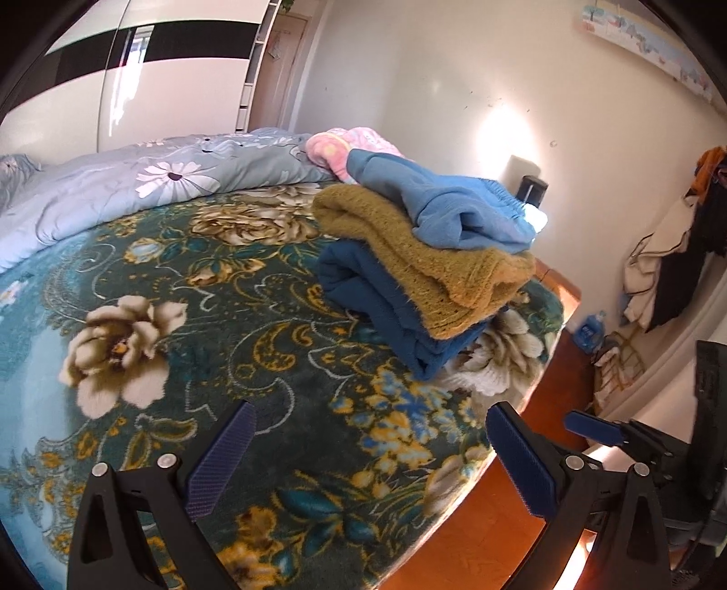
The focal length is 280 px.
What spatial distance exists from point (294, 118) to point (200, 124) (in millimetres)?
1975

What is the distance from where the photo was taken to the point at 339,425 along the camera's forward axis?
21.5cm

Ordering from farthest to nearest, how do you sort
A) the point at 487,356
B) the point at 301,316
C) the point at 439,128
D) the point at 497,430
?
1. the point at 439,128
2. the point at 487,356
3. the point at 301,316
4. the point at 497,430

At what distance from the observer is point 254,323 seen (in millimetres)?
270

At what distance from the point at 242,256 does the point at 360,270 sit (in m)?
0.19

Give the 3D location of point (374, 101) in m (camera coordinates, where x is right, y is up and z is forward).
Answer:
(0.057, 1.956, 1.943)

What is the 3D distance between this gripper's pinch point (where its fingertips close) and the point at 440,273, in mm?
106

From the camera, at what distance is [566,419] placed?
180 mm

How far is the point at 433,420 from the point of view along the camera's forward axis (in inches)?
9.58

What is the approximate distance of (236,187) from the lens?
1.744 feet

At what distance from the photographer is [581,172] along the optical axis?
1119mm

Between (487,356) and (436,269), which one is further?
(487,356)

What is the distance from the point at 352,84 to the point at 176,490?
3.04 metres

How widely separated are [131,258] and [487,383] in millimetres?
517

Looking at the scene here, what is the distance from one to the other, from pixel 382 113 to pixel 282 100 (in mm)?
1741

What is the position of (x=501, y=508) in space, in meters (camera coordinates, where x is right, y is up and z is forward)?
(0.408, -0.576, 0.640)

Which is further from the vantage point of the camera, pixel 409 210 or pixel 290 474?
pixel 409 210

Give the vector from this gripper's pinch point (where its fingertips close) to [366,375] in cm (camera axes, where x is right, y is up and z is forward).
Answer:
(-0.1, -1.8, 13.2)

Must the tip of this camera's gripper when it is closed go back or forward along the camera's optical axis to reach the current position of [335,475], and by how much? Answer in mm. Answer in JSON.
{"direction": "forward", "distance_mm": 53}

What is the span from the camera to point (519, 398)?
29.7cm

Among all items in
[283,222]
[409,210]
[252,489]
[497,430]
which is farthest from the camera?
[283,222]

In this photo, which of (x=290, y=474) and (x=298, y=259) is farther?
(x=298, y=259)

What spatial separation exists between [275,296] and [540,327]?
42.6 cm

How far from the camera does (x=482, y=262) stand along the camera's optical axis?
18.6cm

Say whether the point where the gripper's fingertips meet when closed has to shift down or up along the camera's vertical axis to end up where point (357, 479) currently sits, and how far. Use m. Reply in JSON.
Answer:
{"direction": "down", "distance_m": 0.085}

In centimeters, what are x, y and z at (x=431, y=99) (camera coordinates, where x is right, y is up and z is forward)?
(48.7, 167.8, 159.6)

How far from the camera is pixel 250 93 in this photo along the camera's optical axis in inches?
51.11
